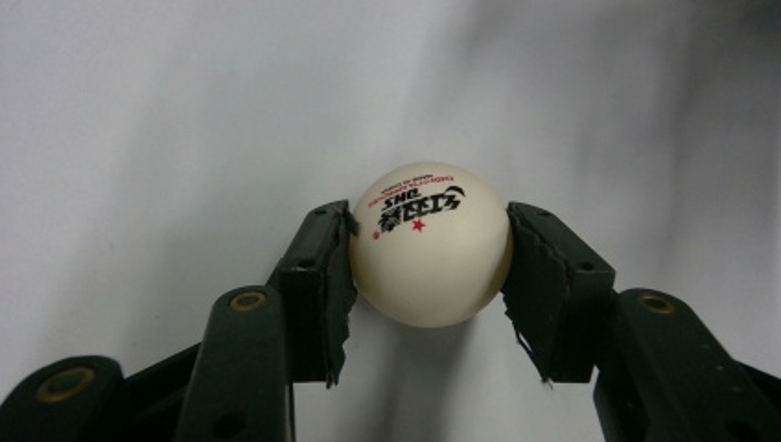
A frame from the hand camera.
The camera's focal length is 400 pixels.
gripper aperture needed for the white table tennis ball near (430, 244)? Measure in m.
0.031 m
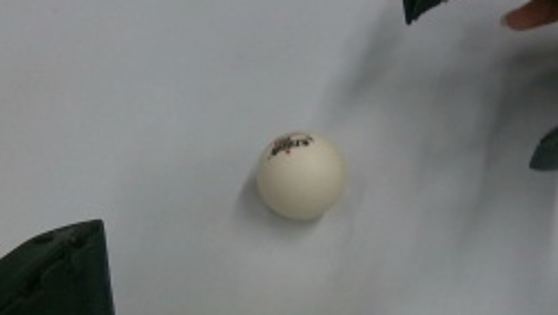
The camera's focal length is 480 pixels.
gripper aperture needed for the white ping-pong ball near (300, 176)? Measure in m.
0.039 m
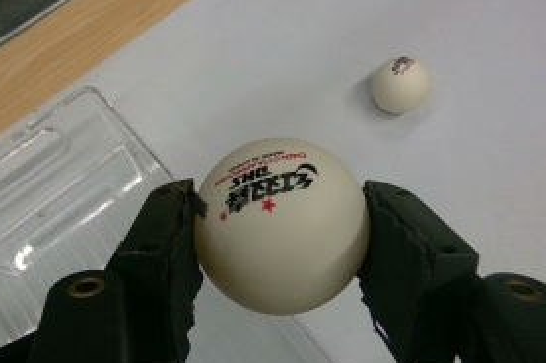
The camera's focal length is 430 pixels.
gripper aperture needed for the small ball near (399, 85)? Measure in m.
0.041 m
